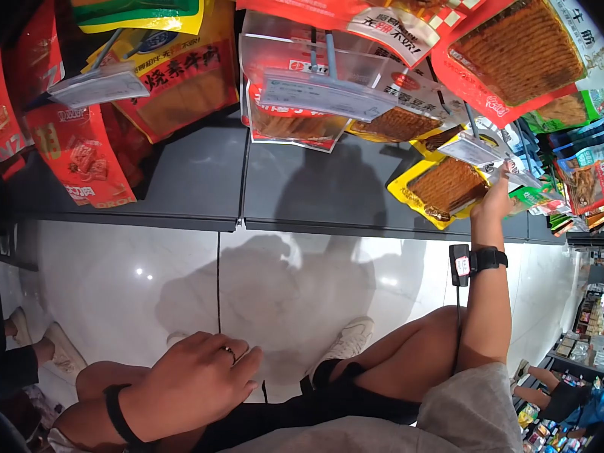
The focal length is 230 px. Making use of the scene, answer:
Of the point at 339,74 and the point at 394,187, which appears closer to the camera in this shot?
the point at 339,74

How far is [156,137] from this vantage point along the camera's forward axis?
33.8 cm

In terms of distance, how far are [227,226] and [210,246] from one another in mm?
173

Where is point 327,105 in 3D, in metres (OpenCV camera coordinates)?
(0.020, -0.096, 0.165)

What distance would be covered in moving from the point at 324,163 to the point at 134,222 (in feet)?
1.401

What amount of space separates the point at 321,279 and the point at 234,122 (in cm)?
46.8

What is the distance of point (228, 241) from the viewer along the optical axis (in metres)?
0.590

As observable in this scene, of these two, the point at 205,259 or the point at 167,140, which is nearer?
the point at 167,140

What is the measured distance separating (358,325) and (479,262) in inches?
17.25

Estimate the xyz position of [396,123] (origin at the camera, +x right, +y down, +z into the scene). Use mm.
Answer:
(168, -184, 359)

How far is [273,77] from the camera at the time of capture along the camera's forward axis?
12.6cm

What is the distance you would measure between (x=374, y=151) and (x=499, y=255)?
0.351 meters

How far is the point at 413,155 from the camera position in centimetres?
52.9

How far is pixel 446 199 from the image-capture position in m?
0.421

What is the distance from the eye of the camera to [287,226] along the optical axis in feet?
1.526

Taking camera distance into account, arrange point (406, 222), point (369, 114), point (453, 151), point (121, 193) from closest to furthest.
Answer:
point (369, 114) < point (453, 151) < point (121, 193) < point (406, 222)

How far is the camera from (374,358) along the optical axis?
15.98 inches

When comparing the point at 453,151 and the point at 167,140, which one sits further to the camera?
the point at 167,140

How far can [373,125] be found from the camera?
40.8 cm

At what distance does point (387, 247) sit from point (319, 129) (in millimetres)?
464

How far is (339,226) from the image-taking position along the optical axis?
490mm

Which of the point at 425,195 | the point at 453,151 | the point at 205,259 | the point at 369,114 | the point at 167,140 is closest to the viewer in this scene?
the point at 369,114

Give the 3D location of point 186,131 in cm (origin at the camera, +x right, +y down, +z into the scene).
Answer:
(-23.7, -19.7, 40.6)
